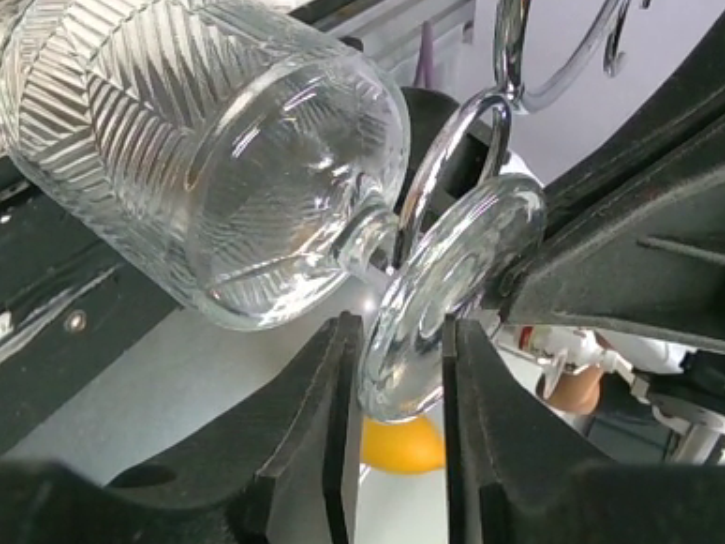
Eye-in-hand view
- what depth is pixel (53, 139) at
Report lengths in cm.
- Pixel (53, 139) sits about 15.6 centimetres away.
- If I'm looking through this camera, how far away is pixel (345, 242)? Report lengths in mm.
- I'd say 154 millimetres.
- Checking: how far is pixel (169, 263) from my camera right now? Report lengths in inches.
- 5.9 inches, roughly.
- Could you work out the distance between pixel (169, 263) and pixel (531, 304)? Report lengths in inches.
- The distance is about 3.0 inches.
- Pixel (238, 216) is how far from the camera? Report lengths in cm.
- Looks like 14.6 centimetres.
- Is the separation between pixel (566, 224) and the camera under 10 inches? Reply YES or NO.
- YES
